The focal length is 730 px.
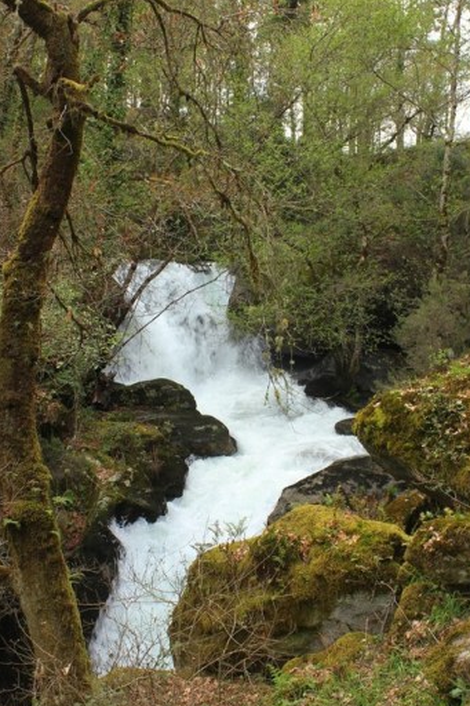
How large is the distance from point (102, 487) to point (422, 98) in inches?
442

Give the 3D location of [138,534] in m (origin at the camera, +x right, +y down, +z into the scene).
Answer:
(-1.36, 2.54, 10.22)

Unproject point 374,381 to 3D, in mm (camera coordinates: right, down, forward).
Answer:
(2986, 603, 15731)

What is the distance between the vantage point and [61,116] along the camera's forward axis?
14.9ft

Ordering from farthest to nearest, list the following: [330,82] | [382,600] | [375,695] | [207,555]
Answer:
[330,82]
[207,555]
[382,600]
[375,695]

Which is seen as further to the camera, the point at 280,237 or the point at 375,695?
the point at 280,237

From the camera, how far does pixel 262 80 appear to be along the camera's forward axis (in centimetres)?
1391

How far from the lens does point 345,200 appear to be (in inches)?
590

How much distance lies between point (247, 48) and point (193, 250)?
499cm

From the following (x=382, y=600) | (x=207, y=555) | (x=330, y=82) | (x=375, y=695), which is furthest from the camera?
(x=330, y=82)

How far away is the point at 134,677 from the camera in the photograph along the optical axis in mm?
4922

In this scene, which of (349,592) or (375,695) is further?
(349,592)

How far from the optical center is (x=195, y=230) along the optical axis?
5.15 m

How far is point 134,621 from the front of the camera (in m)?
8.43

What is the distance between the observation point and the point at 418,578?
5.49 meters

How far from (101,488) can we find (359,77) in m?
9.94

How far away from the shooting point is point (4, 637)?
8.11m

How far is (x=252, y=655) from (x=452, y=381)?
3.14m

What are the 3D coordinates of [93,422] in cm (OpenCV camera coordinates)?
(-232, 114, 1181)

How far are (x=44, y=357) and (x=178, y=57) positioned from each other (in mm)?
3690

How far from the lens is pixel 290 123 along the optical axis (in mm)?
15021

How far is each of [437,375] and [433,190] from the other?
9941 millimetres

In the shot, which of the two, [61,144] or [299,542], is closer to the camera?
[61,144]
